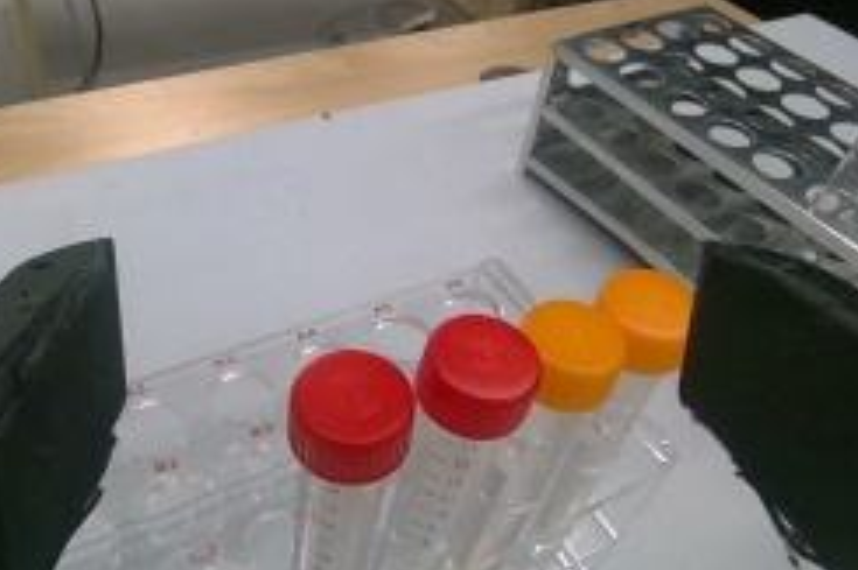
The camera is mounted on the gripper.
**Question:** If the orange cap seen at [576, 333] tows the red cap seen at [348, 393] behind it, which way is the pair heading in the image, left or right?
**Answer:** Right

**Question:** Turning the image 90 degrees counterclockwise, in which half would the orange cap seen at [576, 333] land, bottom or top?
**Answer:** Top

